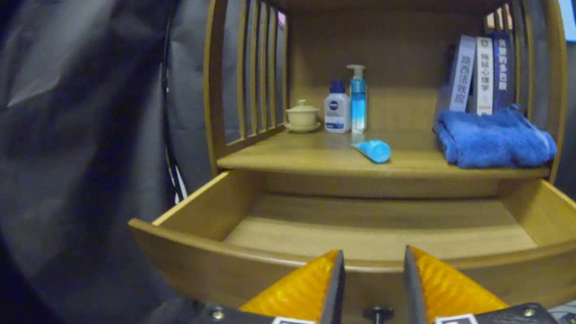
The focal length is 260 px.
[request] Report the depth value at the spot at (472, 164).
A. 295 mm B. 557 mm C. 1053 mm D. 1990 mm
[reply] A
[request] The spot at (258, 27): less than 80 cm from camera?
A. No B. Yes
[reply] B
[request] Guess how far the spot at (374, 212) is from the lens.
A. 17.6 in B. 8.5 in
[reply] A
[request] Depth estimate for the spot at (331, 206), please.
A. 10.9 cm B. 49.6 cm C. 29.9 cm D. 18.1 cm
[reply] B
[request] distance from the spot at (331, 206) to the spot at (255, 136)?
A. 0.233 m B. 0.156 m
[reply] A
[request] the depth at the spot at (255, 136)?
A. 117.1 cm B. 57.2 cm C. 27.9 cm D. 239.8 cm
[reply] B
